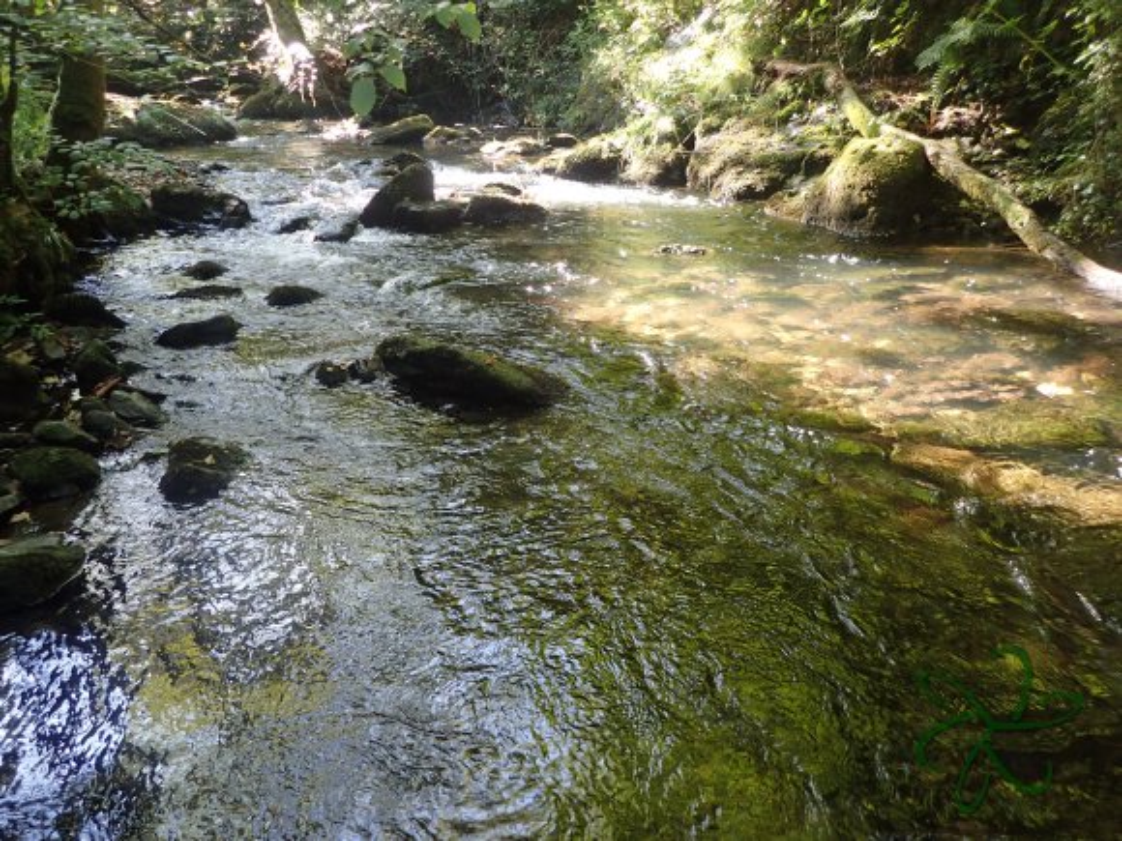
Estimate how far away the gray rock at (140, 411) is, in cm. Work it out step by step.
Edges: (111, 392), (160, 425)
True size: about 37.5 cm
Apparent size = sqrt((160 - 111)^2 + (425 - 392)^2) = 59 px
Focal length: about 720 px
Distance = focal length * true size / apparent size = 720 * 37.5 / 59 = 457.6 cm
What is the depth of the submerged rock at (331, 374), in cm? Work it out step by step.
Edges: (313, 374), (349, 374)
True size: about 25.6 cm
Apparent size = 349 - 313 = 36 px
Distance = focal length * true size / apparent size = 720 * 25.6 / 36 = 512.0 cm
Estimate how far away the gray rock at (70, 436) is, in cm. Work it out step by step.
Edges: (31, 433), (100, 445)
True size: about 39.6 cm
Apparent size = sqrt((100 - 31)^2 + (445 - 433)^2) = 70 px
Distance = focal length * true size / apparent size = 720 * 39.6 / 70 = 407.3 cm
